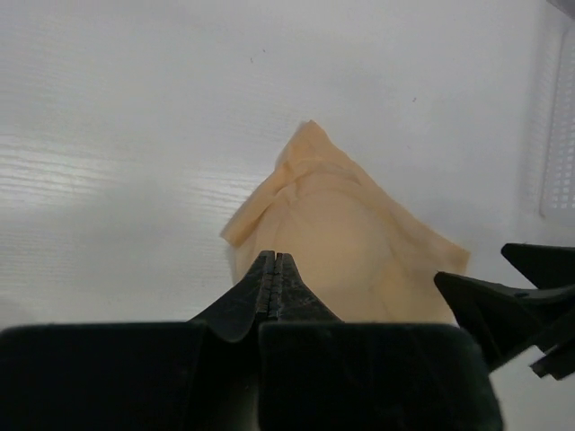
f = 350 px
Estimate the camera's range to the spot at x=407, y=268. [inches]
14.6

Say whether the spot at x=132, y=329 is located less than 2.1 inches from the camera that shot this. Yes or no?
Yes.

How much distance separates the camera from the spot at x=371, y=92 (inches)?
13.3

